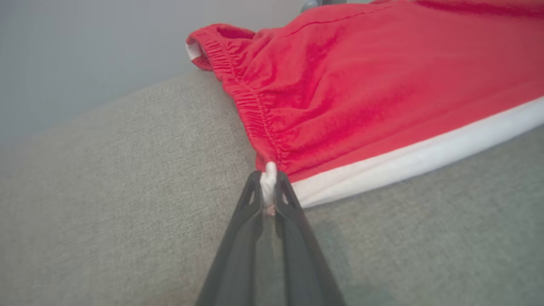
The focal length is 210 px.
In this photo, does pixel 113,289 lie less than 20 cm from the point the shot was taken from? yep
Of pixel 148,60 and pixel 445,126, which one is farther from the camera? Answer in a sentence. That's pixel 148,60.
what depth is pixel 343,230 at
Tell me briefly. 10.7 cm from the camera.
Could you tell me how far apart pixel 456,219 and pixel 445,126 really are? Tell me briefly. Straight line: 5.3 cm.
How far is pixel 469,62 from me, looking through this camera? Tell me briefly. Looks like 14.5 cm.
